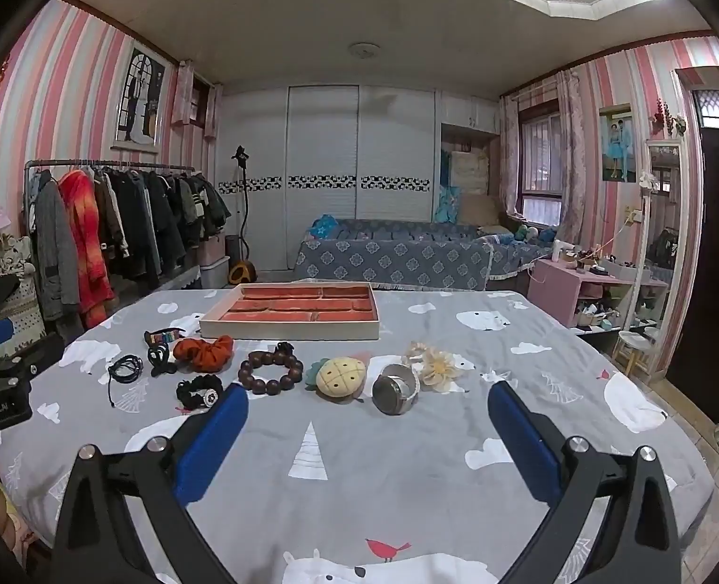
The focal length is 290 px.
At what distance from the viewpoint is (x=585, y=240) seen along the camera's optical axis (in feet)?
6.64

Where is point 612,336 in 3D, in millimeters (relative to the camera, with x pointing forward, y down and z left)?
(1570, 325, -1927)

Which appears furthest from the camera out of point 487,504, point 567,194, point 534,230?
point 534,230

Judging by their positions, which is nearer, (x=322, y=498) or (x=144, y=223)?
(x=322, y=498)

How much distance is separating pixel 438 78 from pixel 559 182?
6.635 feet

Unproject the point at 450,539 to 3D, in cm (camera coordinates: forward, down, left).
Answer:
(15.6, 19.3, -6.9)

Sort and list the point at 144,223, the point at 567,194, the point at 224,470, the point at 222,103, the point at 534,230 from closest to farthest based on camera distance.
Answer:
the point at 224,470
the point at 144,223
the point at 567,194
the point at 534,230
the point at 222,103

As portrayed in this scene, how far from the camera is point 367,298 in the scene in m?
0.70

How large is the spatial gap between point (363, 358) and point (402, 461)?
0.20 metres

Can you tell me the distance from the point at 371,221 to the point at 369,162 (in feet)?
2.61

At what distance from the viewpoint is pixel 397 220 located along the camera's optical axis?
3746 millimetres

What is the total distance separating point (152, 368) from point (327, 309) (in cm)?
37.9

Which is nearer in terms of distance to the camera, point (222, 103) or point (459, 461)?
point (459, 461)

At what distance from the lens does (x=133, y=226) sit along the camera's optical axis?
1.38 m

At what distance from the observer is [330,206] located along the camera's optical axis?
367.5 centimetres

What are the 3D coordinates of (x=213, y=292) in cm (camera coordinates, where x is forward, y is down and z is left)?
(72.0, 0.0, 39.8)

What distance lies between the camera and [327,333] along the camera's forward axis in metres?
0.49

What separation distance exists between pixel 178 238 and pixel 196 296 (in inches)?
57.15

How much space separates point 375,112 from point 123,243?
3285 mm

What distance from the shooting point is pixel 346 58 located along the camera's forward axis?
2.58 metres

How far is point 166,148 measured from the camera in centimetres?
224.3

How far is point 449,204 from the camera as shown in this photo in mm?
3688

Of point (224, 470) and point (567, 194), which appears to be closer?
point (224, 470)
